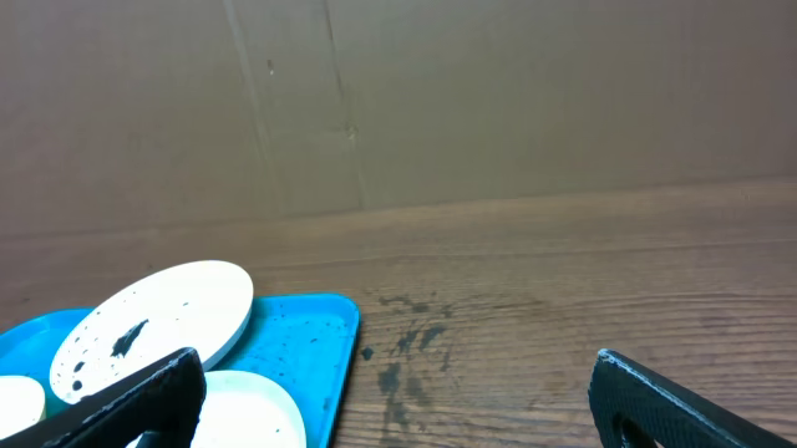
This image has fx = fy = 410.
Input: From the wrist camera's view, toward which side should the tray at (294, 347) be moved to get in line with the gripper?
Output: right
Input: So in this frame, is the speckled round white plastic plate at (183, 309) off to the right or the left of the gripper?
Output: left
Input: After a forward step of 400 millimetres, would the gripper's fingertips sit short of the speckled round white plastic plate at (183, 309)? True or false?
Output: false
